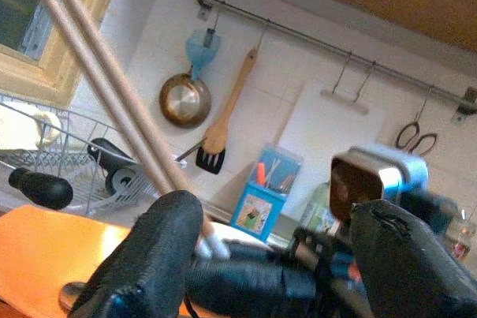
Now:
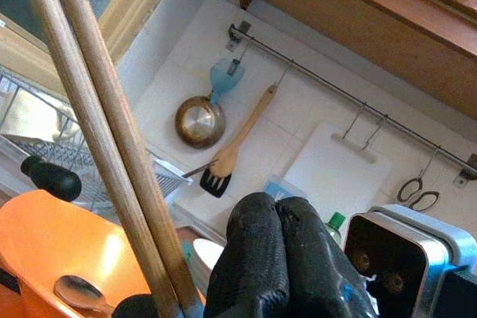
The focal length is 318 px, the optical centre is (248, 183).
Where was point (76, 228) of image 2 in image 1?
[69, 236]
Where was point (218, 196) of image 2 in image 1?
[216, 173]
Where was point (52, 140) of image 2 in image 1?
[35, 147]
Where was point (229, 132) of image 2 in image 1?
[215, 107]
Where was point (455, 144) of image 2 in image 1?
[449, 81]
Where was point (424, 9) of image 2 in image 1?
out of view
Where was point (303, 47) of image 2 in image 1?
[278, 3]
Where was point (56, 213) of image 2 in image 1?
[45, 225]
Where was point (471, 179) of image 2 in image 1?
[468, 114]
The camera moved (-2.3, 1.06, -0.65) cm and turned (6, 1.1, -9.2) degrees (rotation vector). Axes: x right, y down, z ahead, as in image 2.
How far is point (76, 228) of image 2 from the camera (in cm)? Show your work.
Same point in image 1: (69, 236)
Lens distortion: small
Without the rotation = (69, 236) rotated by (-6, -1.1, 9.2) degrees = (48, 241)
Parallax in x = 48 - 76 = -28 px
Pixels from centre = 48 - 248 = -200 px
Depth = (focal length × move right - pixels from centre × move ahead) / parallax = (318 × (-2.3) - (-200) × (-0.65)) / (-28) = (-731.4 - 130) / (-28) = -861.4 / (-28) = 30.8 cm
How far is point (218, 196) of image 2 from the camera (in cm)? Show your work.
Same point in image 1: (216, 173)
Lens distortion: small
Without the rotation = (216, 173) rotated by (-6, -1.1, 9.2) degrees = (209, 201)
Parallax in x = 209 - 218 = -9 px, too small to triangulate
Depth ≈ 85.6 cm
